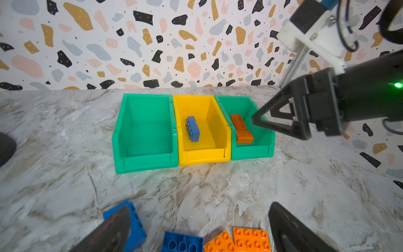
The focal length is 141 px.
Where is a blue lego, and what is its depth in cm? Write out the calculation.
Pixel: (193, 128)
Edges: (188, 116), (196, 141)
Apparent size = sqrt((196 - 188)^2 + (141 - 116)^2) = 26 px
Physical size: about 7.0 cm
Depth = focal length * physical size / apparent size = 141 * 7.0 / 26 = 38.0 cm
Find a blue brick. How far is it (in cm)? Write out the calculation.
Pixel: (182, 242)
Edges: (162, 241), (203, 241)
Apparent size = 203 - 162 = 41 px
Physical size: about 6.3 cm
Depth = focal length * physical size / apparent size = 141 * 6.3 / 41 = 21.7 cm
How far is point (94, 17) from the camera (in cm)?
38.2
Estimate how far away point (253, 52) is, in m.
0.606
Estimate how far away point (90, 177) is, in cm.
27.7
